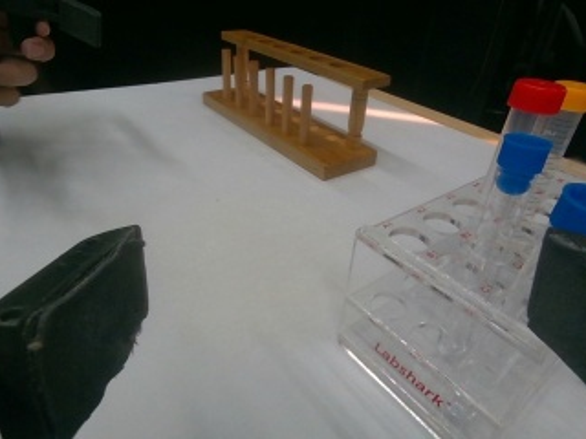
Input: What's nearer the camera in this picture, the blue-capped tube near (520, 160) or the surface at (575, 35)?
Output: The blue-capped tube near (520, 160), by the look of it.
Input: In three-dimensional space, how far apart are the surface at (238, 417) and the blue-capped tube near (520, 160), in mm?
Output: They're about 152 millimeters apart.
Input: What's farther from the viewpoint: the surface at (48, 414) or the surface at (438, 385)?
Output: Probably the surface at (438, 385).
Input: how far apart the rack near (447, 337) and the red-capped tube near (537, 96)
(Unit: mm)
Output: That's roughly 109 millimeters.
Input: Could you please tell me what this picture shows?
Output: It shows a white tabletop with a wooden test tube rack and a clear rack holding capped tubes, seen between dark gripper fingers.
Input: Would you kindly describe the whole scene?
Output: A white surface holds an empty wooden test tube rack with upright pegs towards the back, and a clear rack on the right with tubes capped in red, blue and yellow-orange. Dark gripper fingers reach in from the lower left and right edges. Part of a person's hand is visible at the upper left, next to a dark object, and the background is very dark.
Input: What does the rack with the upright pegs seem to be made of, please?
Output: It seems to be made of wood.
